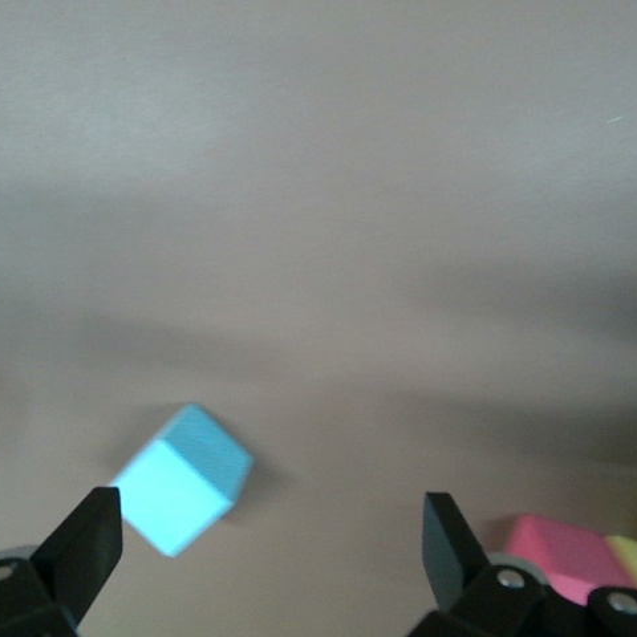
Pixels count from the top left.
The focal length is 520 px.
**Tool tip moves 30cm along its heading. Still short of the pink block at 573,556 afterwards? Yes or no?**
No

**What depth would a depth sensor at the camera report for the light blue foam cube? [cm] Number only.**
31.2

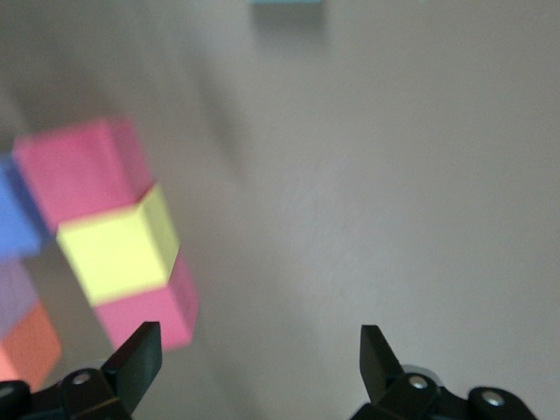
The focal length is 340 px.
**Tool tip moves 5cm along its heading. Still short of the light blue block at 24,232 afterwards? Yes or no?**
Yes

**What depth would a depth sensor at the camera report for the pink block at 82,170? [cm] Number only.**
22.2

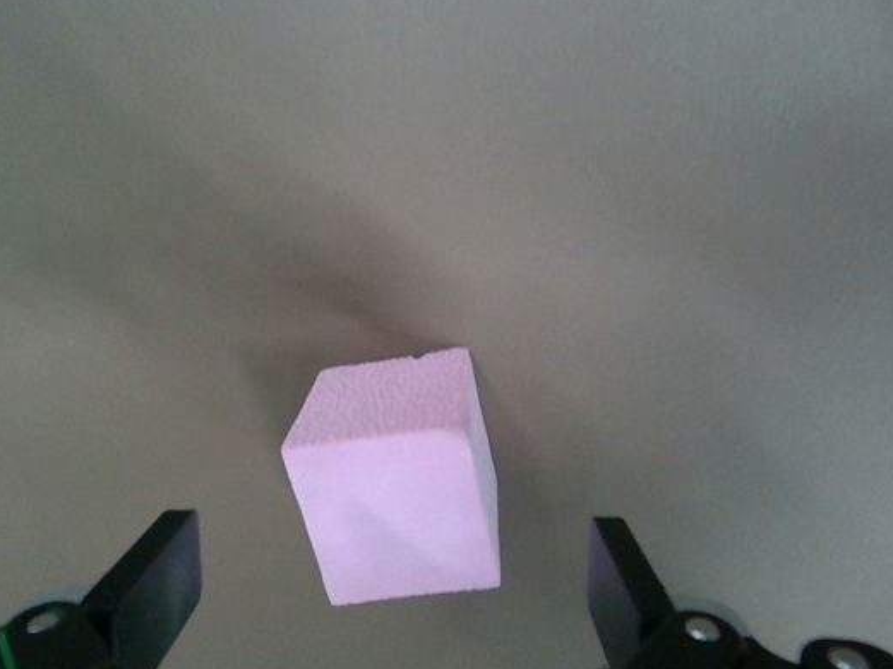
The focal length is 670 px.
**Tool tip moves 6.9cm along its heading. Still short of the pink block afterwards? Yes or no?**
No

